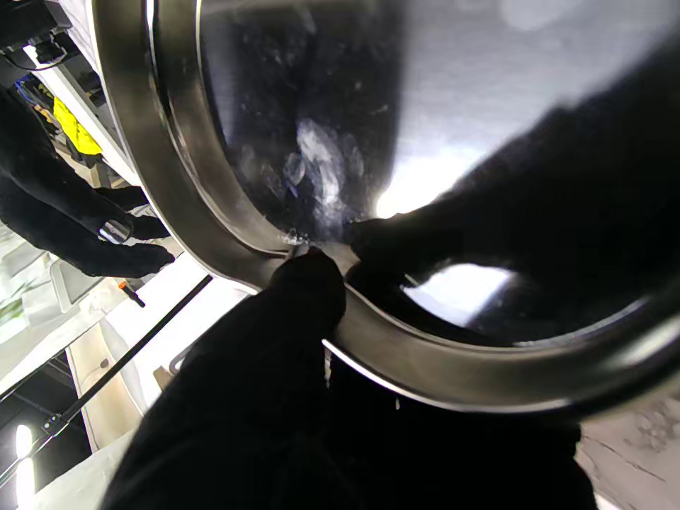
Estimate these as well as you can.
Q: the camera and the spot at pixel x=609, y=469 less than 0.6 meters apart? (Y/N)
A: Y
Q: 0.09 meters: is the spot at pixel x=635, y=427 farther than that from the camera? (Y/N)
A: Y
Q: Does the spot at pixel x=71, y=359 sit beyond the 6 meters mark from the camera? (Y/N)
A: N
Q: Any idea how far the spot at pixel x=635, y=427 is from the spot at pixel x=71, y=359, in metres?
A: Somewhere around 3.34 meters.
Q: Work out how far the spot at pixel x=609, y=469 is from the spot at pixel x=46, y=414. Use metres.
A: It's about 4.77 meters.
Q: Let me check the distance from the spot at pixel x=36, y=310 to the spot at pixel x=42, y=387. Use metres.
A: It's about 3.37 meters.
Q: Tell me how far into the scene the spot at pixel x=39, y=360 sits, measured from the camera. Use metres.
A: Looks like 1.21 meters.
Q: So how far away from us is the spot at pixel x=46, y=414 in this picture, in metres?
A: I'd say 3.67 meters.
